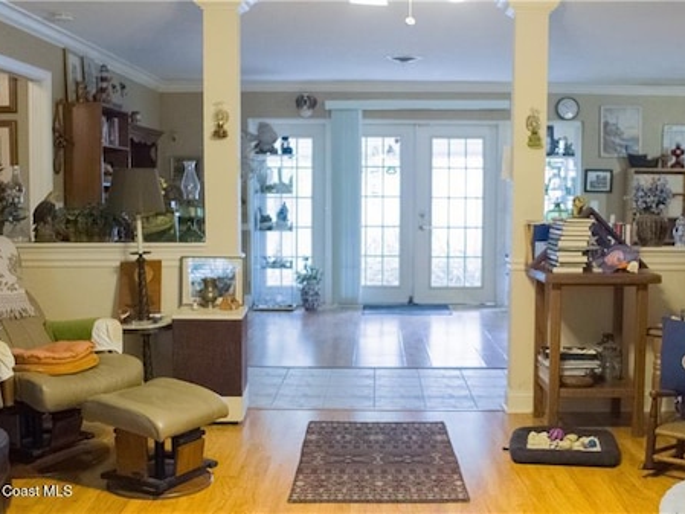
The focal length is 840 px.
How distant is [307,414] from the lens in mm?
4559

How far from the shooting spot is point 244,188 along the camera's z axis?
330 inches

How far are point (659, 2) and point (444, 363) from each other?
270cm

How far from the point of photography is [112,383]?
3.73 metres

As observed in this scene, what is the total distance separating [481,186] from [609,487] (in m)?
5.40

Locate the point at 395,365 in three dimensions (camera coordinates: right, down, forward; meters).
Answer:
(0.37, 0.75, 5.77)

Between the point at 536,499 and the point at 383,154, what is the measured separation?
5.67 m

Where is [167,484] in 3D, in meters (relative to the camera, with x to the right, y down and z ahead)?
(-0.70, 0.91, 3.41)

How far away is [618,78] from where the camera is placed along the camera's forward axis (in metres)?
7.67

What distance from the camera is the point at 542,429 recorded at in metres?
3.97

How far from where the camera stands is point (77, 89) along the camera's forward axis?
6067 millimetres

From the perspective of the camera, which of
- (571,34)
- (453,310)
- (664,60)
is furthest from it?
(453,310)

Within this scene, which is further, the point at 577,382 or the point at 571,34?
the point at 571,34

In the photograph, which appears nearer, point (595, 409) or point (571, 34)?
point (595, 409)

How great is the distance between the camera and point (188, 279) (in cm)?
453

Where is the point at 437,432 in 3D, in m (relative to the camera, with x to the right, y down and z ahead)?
(0.47, 0.88, 4.18)

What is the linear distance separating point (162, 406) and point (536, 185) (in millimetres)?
2283

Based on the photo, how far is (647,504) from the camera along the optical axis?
10.6ft

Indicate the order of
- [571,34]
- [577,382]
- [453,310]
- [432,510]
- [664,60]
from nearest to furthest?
[432,510], [577,382], [571,34], [664,60], [453,310]

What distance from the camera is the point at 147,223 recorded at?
4.83 m

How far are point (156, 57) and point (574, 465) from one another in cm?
472

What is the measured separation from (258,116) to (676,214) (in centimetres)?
425

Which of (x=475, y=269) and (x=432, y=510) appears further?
(x=475, y=269)
